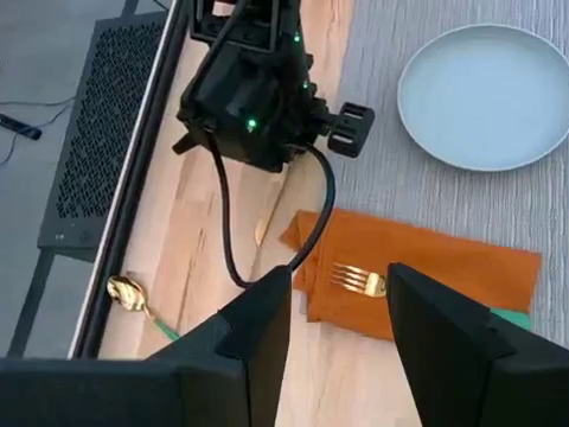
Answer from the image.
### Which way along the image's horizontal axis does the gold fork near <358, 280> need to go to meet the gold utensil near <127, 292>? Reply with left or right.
left

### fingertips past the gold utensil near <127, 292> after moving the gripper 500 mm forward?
yes

